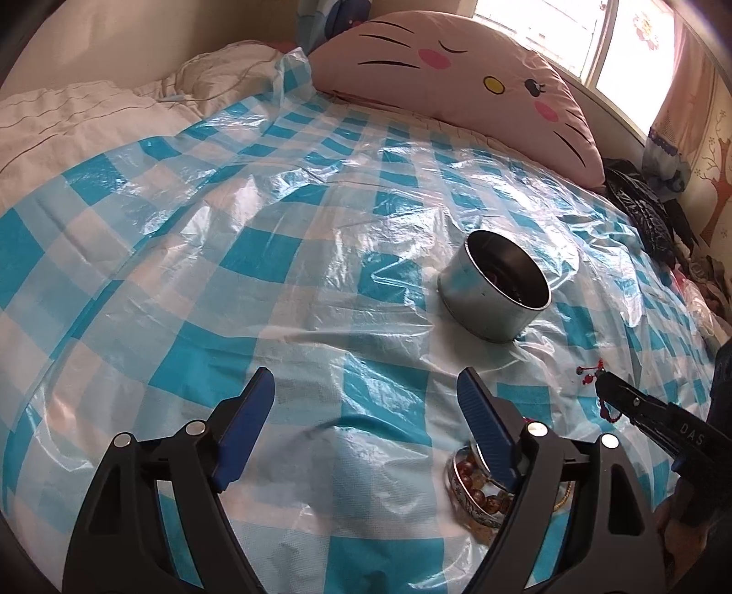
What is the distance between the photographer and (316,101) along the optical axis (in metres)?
0.608

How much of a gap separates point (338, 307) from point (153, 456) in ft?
0.508

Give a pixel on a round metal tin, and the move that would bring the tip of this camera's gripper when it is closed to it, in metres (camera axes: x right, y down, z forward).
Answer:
(485, 306), offset (0.096, -0.028, 0.076)

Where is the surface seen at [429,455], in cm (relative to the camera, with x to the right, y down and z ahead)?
(3.6, 8.6, 13.3)

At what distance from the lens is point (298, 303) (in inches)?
7.72

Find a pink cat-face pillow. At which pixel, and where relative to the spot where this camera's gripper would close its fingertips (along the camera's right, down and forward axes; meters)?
[458,69], offset (0.281, -0.716, 0.468)

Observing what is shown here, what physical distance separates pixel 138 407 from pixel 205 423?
0.087 metres

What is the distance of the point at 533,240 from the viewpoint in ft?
1.146

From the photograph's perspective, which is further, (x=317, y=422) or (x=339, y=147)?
(x=339, y=147)

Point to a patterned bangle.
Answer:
(471, 485)

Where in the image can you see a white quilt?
[69, 124]

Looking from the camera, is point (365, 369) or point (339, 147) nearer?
point (365, 369)

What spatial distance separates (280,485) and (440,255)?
0.793 feet

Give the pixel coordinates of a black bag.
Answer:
[650, 215]

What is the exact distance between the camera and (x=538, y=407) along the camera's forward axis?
0.177m

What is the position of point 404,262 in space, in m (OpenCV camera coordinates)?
(0.036, -0.031, 0.248)

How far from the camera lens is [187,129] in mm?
296

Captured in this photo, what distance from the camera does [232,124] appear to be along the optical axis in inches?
14.20

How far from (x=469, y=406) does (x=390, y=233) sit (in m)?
0.200

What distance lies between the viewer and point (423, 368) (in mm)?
180

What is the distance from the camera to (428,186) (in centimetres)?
38.6

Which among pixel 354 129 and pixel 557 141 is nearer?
pixel 354 129

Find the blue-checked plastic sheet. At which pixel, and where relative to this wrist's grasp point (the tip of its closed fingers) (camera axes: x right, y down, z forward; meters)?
(229,274), offset (-0.103, -0.052, 0.069)
